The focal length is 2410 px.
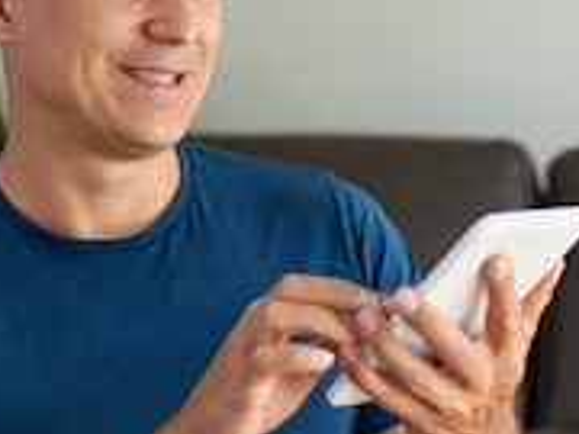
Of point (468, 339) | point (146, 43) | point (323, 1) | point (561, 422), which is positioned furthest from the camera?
point (323, 1)

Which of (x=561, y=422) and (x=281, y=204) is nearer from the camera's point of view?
(x=281, y=204)

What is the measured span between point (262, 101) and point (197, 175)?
1.06 metres

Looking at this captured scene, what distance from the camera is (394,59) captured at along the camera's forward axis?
2.65 metres

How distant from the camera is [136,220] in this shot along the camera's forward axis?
62.1 inches

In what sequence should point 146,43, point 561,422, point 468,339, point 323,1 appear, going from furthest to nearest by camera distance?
point 323,1
point 561,422
point 146,43
point 468,339

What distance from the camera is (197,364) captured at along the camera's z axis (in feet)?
5.02

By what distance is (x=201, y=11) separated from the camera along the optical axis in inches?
59.8

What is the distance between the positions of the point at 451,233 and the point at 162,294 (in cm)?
73

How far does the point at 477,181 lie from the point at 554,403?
226 millimetres

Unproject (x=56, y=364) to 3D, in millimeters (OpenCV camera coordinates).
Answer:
(-146, 93, 1525)

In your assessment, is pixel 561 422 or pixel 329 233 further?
pixel 561 422

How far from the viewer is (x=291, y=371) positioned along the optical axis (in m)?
1.29

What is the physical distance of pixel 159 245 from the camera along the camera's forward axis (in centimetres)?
156

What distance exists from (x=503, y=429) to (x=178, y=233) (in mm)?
278

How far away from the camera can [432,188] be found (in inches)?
89.1

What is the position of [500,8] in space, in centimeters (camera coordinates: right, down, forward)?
(23, -23, 262)

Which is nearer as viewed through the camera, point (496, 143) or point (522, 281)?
point (522, 281)

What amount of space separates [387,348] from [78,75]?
34 centimetres

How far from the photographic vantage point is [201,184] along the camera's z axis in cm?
161

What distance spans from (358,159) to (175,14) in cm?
79

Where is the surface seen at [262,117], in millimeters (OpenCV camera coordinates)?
(-30, -111, 2680)

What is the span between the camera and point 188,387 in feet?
5.00
